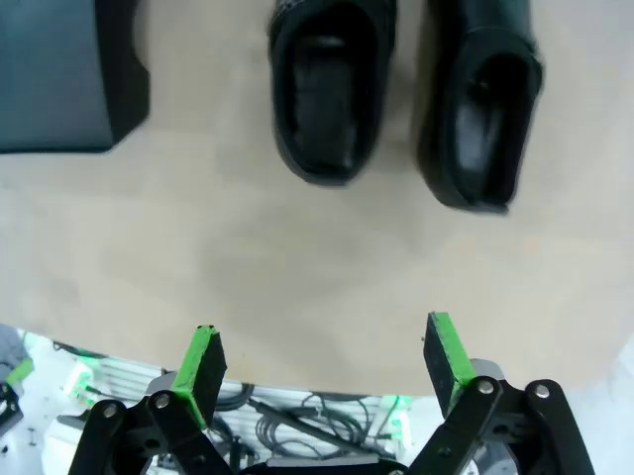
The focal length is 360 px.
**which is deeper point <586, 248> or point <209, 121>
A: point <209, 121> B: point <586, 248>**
B

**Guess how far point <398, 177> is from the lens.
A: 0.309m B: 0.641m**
A

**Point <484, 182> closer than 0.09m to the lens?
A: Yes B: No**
B

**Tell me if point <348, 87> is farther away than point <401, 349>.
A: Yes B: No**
B

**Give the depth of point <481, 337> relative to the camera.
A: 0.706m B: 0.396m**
B

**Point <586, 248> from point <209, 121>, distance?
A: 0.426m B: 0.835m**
A

